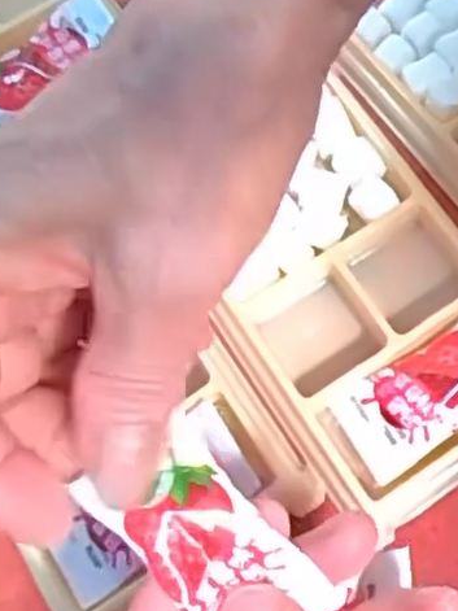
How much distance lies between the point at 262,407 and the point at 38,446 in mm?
74

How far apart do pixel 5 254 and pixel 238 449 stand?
105 millimetres

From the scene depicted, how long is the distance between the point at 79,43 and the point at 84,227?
0.479ft

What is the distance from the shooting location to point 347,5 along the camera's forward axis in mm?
159

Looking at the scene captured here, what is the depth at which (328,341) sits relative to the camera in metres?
0.259

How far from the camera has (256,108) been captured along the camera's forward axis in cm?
14.9

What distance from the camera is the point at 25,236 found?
0.521 feet

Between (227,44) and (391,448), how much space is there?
13.3cm

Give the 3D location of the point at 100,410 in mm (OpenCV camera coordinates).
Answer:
(-25, 21, 177)

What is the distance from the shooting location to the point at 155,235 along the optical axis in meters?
0.156

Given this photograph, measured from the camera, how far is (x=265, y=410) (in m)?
0.248

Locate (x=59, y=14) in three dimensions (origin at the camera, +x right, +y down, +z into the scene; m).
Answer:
(-0.055, -0.096, 0.289)

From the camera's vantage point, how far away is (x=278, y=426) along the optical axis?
0.248 m

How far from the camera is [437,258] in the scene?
260 mm

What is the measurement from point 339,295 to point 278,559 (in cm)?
9.4

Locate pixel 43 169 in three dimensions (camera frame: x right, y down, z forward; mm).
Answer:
(-32, -24, 153)

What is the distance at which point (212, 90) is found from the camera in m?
0.147
